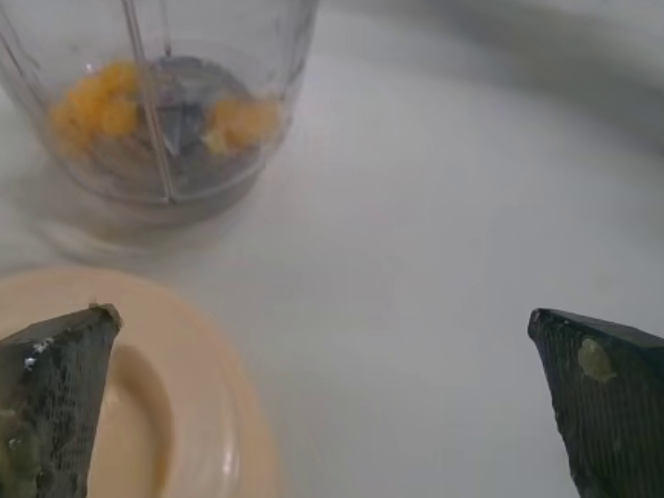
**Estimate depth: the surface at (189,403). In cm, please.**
17.8

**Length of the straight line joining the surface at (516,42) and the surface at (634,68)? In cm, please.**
6.0

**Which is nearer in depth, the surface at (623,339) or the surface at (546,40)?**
surface at (623,339)

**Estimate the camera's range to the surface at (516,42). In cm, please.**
33.6

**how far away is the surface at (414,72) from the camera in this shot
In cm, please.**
31.1

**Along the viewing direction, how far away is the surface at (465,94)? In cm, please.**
30.5

